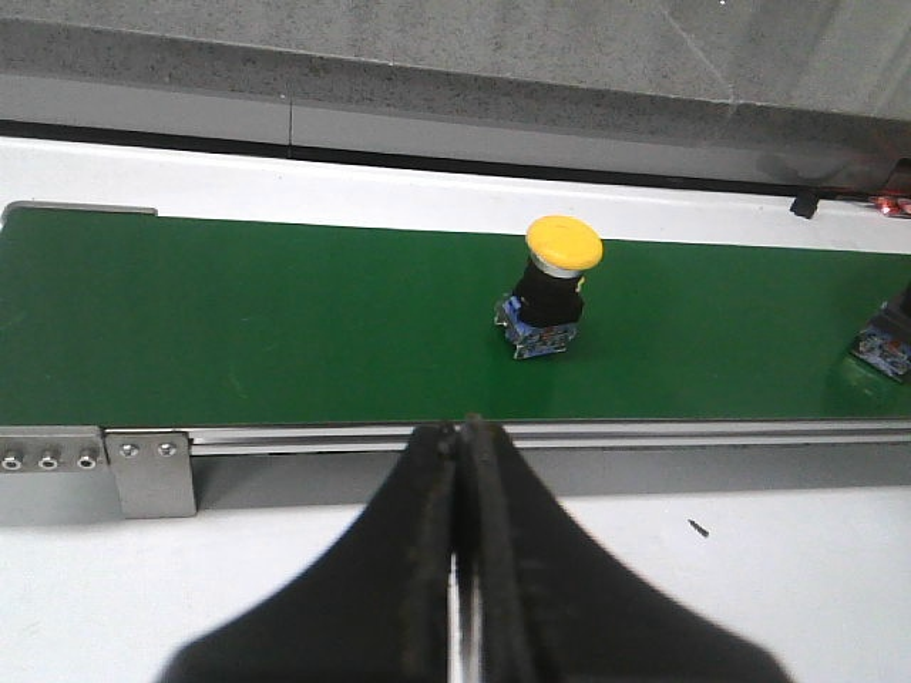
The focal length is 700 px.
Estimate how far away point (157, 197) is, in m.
0.519
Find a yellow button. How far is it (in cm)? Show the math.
Pixel: (564, 242)
Edges: (527, 242), (601, 242)
Apparent span = 601 − 527 = 74 px
Real span ≈ 3.7 cm
Depth = focal length × real span ÷ apparent span = 700 × 3.7 ÷ 74 = 35.0 cm
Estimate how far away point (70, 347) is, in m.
0.324
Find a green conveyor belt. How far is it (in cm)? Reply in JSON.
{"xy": [147, 320], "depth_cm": 34.5}
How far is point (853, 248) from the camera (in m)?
0.653
